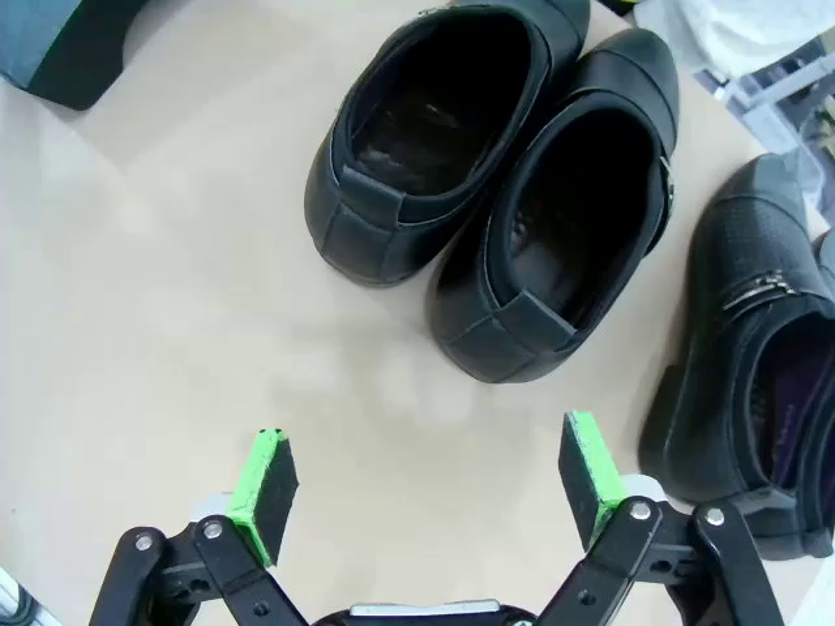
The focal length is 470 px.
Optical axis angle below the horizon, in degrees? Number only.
80
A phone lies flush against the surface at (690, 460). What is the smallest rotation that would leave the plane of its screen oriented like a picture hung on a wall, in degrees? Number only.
6
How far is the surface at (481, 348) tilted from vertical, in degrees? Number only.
17
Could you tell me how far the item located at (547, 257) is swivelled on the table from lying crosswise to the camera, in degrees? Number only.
56
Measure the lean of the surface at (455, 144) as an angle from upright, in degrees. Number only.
82
